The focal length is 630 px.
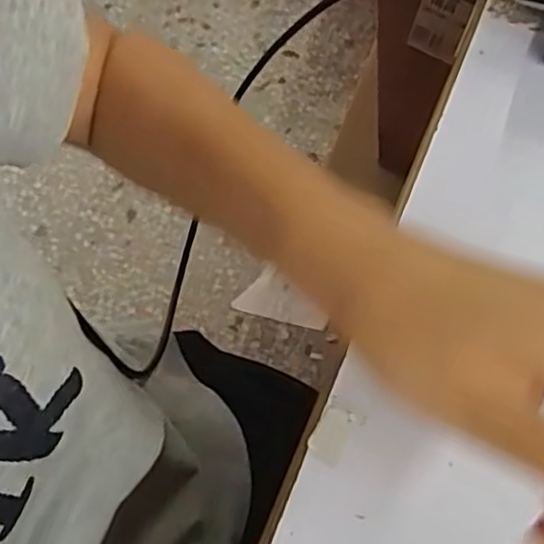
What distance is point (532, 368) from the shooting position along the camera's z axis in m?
0.153

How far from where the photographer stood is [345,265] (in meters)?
0.189

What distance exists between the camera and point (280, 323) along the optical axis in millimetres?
1089

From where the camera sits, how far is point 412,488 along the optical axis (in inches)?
9.34

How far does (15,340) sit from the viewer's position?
0.722 ft

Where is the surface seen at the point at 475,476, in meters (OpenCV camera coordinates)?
(0.079, 0.080, 0.234)

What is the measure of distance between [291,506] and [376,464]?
0.037 m

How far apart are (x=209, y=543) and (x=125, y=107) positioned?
270 mm

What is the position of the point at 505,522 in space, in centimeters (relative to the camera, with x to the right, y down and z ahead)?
(8.9, 9.5, 22.5)

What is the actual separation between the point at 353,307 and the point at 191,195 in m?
0.131

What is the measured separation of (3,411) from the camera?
0.706ft

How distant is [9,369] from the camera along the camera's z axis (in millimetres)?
216

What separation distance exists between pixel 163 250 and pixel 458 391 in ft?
3.465

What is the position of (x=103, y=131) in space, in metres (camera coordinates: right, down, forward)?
(-0.076, -0.064, 0.311)

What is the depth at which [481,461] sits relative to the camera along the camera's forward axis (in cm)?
23.5

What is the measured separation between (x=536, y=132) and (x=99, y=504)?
286 mm

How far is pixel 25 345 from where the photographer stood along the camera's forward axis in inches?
8.80
